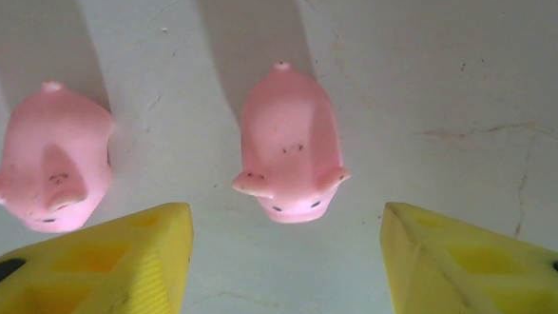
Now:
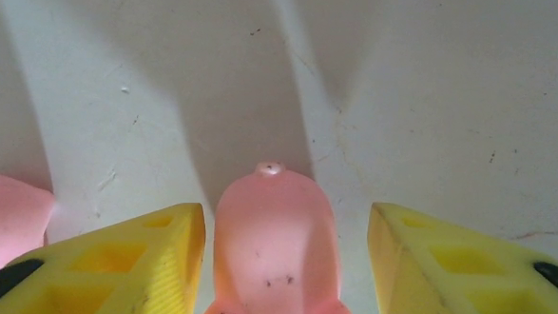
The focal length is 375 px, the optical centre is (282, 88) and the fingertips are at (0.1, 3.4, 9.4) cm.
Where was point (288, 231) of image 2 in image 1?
[298, 111]
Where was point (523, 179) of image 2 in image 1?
[490, 82]
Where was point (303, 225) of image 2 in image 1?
[310, 105]
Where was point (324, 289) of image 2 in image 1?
[327, 156]
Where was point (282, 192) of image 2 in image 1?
[293, 83]
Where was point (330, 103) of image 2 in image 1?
[328, 30]
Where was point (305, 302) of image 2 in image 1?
[313, 164]
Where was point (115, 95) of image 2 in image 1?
[157, 35]
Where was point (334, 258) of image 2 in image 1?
[335, 137]
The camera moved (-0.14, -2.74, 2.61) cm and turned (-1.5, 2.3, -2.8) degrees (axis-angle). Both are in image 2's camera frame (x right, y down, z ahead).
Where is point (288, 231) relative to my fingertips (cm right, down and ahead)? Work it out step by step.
Match in image 1: (298, 111)
Lens distortion: small
With the camera's turn undone = (298, 111) rotated by (1.5, -2.3, 2.8) degrees = (282, 102)
Parallax in y = 102 − 231 = -129 px
Pixels from centre = 102 − 88 = 14 px
Depth = (focal length × move down − pixels from centre × move ahead) / parallax = (375 × (-2.74) − 14 × 2.61) / (-129) = (-1027.5 − 36.54) / (-129) = -1064.04 / (-129) = 8.2 cm
Right of the camera = (x − centre x) × depth / focal length = (288 − 282) × 8.2 / 375 = 0.1 cm
Down from the camera = (y − centre y) × depth / focal length = (231 − 88) × 8.2 / 375 = 3.1 cm
From the fingertips = (right, down, depth) − fingertips = (0.1, 3.1, 8.2) − (0.1, 3.4, 9.4) = (0.0, -0.3, -1.2) cm
Between the fingers? yes
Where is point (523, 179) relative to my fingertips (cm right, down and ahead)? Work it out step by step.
Match in image 1: (490, 82)
Lens distortion: small
With the camera's turn undone = (490, 82) rotated by (1.5, -2.3, 2.8) degrees = (471, 82)
Parallax in y = 82 − 179 = -97 px
Pixels from centre = 82 − 88 = -6 px
Depth = (focal length × move down − pixels from centre × move ahead) / parallax = (375 × (-2.74) − (-6) × 2.61) / (-97) = (-1027.5 − (-15.66)) / (-97) = -1011.84 / (-97) = 10.4 cm
Right of the camera = (x − centre x) × depth / focal length = (523 − 282) × 10.4 / 375 = 6.7 cm
Down from the camera = (y − centre y) × depth / focal length = (179 − 88) × 10.4 / 375 = 2.5 cm
From the fingertips = (right, down, depth) − fingertips = (6.7, 2.5, 10.4) − (0.1, 3.4, 9.4) = (6.6, -0.9, 1.0) cm
Between the fingers? no
